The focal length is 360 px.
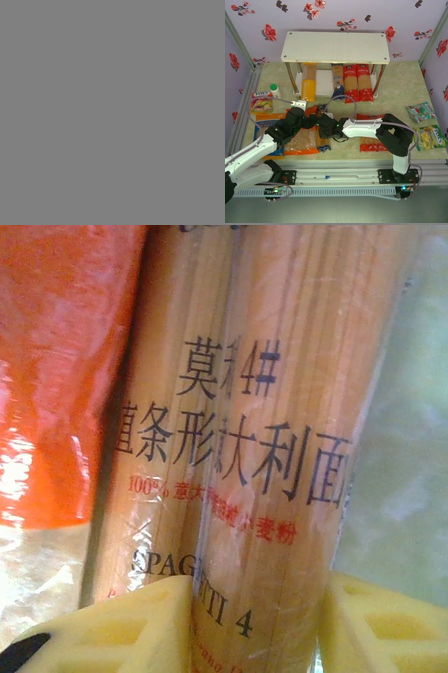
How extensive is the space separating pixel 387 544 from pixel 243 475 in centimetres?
5.0

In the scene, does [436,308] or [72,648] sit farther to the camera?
[436,308]

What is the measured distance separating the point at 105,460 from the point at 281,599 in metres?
0.055

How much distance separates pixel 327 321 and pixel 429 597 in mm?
78

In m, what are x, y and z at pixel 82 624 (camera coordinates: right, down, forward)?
(-0.026, 0.033, 0.069)

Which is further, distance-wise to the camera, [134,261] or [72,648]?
[134,261]

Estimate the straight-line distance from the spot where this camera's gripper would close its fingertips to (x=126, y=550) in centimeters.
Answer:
3.5

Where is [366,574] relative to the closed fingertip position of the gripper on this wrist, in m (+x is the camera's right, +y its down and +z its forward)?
(0.032, -0.001, 0.007)

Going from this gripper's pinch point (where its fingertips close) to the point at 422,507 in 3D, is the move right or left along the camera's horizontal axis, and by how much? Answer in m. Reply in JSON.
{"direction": "right", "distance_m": 0.045}

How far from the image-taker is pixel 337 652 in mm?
70

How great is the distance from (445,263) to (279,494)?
7.9 cm

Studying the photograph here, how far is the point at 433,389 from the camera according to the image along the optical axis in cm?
9.4

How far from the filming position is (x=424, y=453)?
0.309 feet

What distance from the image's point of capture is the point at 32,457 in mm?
84

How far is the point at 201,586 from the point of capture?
85mm

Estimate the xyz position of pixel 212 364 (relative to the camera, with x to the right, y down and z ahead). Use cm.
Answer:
(-0.3, -2.0, 8.9)

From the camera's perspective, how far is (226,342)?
86 mm

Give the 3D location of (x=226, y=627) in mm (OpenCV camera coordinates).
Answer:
(1, 39, 79)

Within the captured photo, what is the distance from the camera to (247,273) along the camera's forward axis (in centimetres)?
8.0

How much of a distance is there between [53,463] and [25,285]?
0.038 metres

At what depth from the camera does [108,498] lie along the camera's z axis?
95 mm

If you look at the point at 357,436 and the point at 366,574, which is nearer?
the point at 357,436

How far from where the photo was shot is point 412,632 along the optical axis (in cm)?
6.7

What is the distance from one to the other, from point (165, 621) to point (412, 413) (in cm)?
8.0
